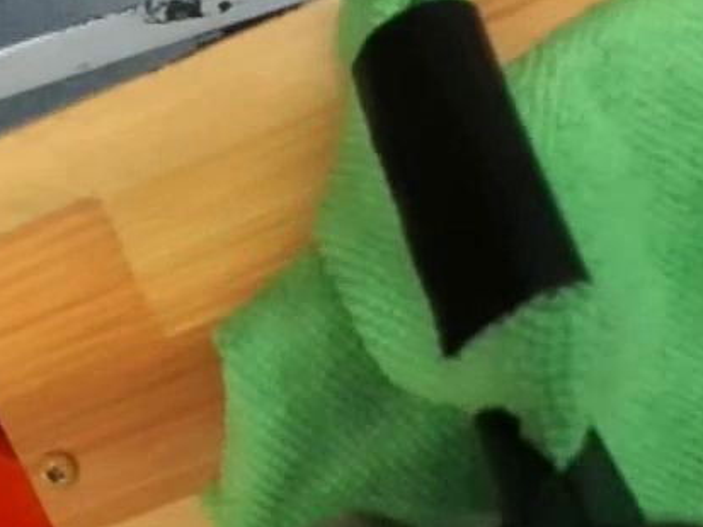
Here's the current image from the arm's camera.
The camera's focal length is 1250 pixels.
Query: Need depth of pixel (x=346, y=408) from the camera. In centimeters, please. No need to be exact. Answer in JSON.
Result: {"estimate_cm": 21}
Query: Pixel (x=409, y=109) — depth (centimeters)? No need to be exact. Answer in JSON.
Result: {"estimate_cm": 19}
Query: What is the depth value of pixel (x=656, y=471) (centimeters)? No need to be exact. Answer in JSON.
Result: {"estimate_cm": 21}
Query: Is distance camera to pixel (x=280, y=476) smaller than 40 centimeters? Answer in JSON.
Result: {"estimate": true}
